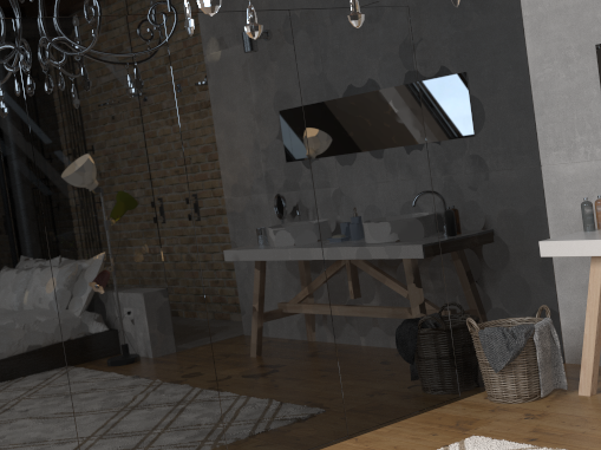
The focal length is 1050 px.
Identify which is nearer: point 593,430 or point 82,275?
point 82,275

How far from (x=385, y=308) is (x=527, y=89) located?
156 centimetres

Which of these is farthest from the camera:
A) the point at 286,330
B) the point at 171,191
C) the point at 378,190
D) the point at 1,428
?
the point at 378,190

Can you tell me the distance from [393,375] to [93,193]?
1783mm

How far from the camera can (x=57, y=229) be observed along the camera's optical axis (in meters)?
4.04

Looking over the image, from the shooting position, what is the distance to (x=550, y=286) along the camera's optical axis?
227 inches

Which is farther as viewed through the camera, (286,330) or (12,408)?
(286,330)

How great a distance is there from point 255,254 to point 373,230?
695mm

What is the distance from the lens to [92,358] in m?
4.11

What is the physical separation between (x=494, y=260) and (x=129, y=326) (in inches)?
84.9

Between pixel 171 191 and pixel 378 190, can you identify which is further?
pixel 378 190

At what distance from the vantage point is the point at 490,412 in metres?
5.00

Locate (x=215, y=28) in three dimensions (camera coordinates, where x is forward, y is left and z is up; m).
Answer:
(4.52, 0.37, 0.85)

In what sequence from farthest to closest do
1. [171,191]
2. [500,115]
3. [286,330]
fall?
[500,115] → [286,330] → [171,191]

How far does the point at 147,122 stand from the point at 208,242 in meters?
0.57

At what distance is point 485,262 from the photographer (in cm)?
547

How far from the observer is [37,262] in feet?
13.1

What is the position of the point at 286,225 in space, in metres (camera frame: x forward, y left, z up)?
(4.71, 0.06, 0.00)

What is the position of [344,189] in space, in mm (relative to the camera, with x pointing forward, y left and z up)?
(4915, -205, 166)

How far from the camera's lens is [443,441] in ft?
15.2

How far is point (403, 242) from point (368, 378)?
0.69 m

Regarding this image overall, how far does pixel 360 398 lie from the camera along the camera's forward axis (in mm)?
4933

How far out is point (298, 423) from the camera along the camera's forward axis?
15.4ft
